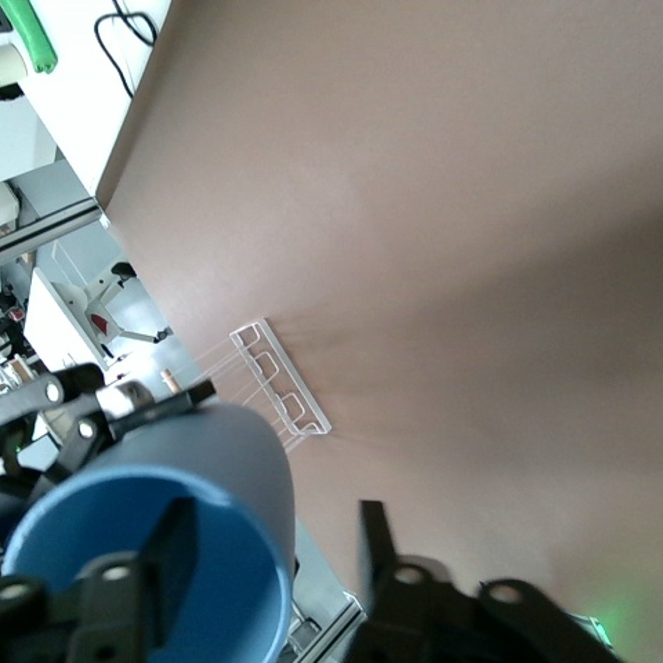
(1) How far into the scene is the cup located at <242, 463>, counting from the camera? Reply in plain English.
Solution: The camera sees the cup located at <242, 463> at a depth of 16.1 cm.
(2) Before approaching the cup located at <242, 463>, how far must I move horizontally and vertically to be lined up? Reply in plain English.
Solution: The alignment correction needed for the cup located at <242, 463> in the gripper's own frame is 1.1 cm left and 2.1 cm up.
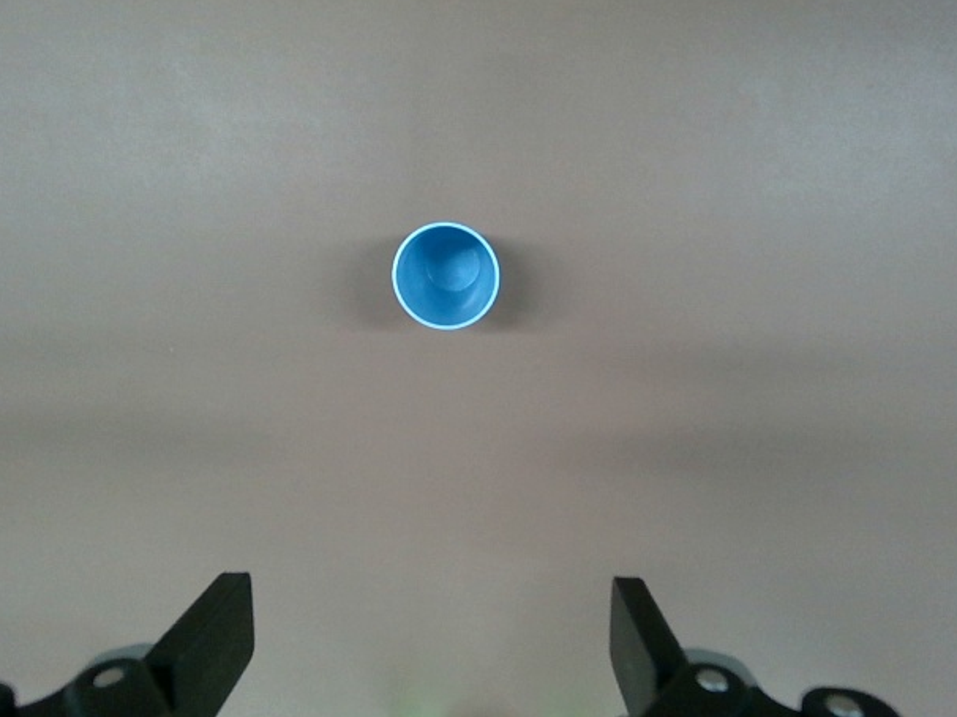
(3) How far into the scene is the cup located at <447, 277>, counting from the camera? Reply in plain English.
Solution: The camera sees the cup located at <447, 277> at a depth of 54.7 cm.
